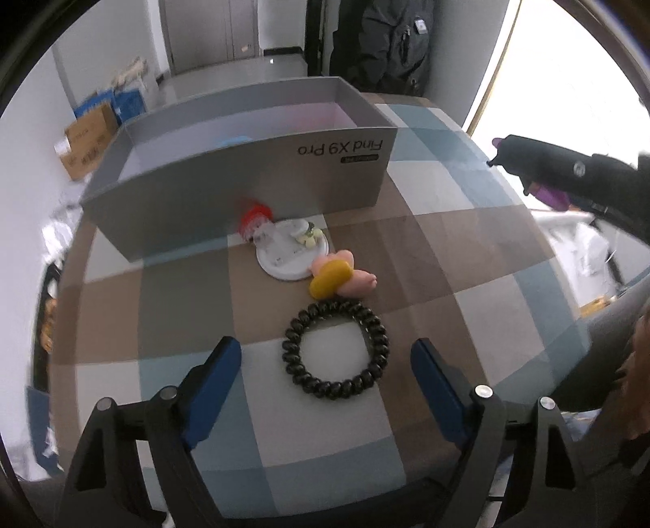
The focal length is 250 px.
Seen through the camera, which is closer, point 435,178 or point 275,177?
point 275,177

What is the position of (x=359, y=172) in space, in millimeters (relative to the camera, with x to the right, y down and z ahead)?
(20, -60, 135)

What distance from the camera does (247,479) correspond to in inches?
3.36

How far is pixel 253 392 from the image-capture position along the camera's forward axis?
4.23 inches

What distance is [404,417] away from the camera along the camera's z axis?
104 millimetres

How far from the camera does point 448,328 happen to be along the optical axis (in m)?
0.13

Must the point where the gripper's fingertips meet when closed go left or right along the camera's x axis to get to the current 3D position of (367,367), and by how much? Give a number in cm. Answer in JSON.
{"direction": "right", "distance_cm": 2.1}

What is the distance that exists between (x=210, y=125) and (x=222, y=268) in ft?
0.40

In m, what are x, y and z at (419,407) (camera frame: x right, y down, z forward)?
(0.048, 0.065, 0.107)

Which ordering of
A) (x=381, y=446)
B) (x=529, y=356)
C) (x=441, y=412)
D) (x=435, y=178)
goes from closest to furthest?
1. (x=441, y=412)
2. (x=381, y=446)
3. (x=529, y=356)
4. (x=435, y=178)

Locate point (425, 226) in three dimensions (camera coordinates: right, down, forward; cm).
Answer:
(7.0, -3.5, 16.1)

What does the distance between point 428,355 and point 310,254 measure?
3.29 inches

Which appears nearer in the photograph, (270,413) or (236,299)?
(270,413)

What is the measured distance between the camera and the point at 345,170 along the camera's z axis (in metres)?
0.13

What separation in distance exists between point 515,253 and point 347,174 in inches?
5.75

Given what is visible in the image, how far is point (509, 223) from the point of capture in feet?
0.56

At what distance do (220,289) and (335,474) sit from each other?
0.373 ft

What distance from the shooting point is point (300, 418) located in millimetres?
103

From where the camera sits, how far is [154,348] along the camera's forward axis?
0.366 ft

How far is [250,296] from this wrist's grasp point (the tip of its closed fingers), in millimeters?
46

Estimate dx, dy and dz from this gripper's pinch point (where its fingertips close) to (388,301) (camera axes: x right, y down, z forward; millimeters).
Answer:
(36, -21, 3)

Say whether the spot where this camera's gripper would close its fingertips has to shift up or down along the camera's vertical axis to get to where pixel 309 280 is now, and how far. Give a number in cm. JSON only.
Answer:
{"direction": "up", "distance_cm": 3.3}

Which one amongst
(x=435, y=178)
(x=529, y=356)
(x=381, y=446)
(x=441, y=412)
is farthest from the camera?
(x=435, y=178)

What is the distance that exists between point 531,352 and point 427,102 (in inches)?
13.30

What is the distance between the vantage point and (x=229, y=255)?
14.2 centimetres

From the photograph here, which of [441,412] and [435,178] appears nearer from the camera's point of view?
[441,412]

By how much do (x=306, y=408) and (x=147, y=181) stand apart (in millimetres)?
133
